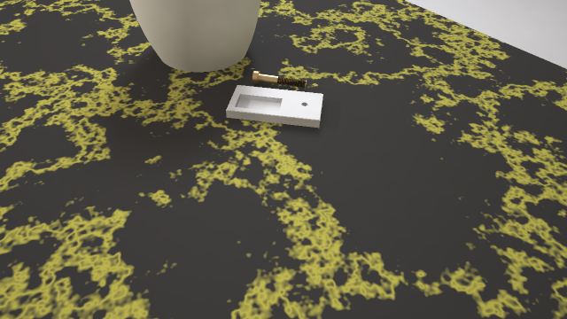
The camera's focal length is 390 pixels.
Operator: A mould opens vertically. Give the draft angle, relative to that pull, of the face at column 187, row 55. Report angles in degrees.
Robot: 18
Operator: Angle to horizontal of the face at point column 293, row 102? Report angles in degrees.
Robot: 0
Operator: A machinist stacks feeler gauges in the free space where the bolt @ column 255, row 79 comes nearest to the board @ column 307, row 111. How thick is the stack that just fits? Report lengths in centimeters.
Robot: 1.2
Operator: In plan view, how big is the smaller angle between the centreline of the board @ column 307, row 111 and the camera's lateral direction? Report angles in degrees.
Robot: 8
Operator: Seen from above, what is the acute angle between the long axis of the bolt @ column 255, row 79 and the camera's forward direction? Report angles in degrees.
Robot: 79
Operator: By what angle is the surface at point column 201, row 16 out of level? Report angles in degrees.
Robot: 83
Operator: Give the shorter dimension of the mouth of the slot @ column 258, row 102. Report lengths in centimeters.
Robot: 2.1
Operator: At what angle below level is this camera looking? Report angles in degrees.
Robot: 42
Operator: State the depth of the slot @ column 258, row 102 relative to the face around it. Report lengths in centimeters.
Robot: 0.5
